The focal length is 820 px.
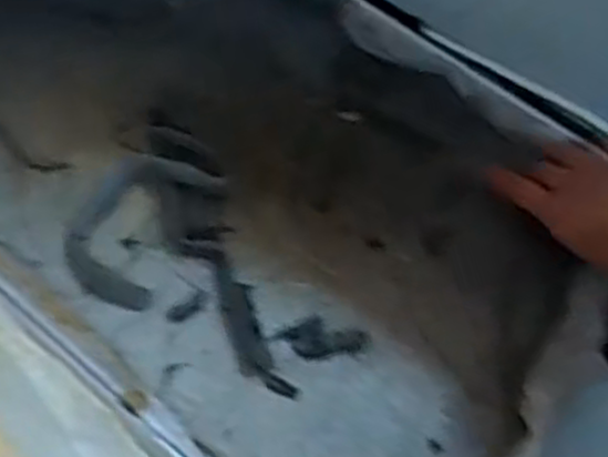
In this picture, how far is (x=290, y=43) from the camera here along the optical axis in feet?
2.292

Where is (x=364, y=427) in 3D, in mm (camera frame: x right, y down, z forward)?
(37, 130, 559)

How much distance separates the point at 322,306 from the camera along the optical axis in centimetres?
59.7

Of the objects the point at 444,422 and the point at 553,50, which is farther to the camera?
the point at 553,50

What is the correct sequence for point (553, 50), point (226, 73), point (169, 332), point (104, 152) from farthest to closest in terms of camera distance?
point (553, 50), point (226, 73), point (104, 152), point (169, 332)

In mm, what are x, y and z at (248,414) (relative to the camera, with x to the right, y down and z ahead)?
(-37, 121, 540)

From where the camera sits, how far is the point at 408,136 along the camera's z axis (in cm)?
68.0

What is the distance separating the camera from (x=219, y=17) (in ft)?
2.296

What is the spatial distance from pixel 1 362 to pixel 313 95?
33.4cm

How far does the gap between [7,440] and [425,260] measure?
1.064ft

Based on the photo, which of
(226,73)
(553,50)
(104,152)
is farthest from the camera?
(553,50)

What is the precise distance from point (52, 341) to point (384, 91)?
1.118ft

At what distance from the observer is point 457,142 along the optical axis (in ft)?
2.228

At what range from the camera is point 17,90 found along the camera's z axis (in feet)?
2.060

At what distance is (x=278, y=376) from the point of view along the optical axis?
0.558 meters

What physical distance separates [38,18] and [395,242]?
0.342 m

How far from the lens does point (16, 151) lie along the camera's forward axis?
597 mm

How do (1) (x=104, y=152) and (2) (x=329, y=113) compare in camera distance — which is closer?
(1) (x=104, y=152)

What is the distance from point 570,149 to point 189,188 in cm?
27.4

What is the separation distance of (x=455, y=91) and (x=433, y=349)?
210 mm

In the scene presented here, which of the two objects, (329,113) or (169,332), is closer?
(169,332)

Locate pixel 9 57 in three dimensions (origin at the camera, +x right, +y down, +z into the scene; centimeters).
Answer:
(-23.9, -14.1, 63.9)

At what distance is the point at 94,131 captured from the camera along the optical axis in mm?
623
